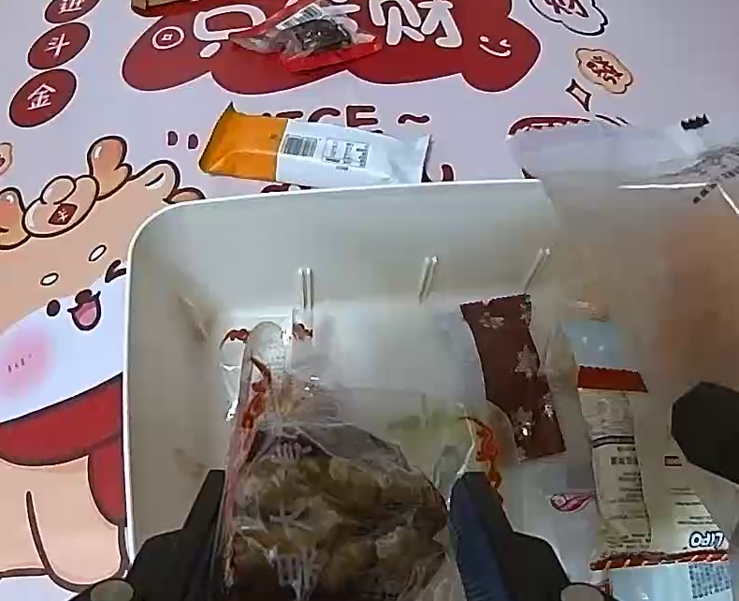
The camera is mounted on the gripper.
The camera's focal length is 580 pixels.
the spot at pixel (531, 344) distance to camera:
27.8 cm
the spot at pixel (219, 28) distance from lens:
40.0 cm
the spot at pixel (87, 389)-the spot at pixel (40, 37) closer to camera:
The spot at pixel (87, 389)
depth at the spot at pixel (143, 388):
18.9 cm
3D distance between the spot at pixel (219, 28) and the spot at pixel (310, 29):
7.8 cm
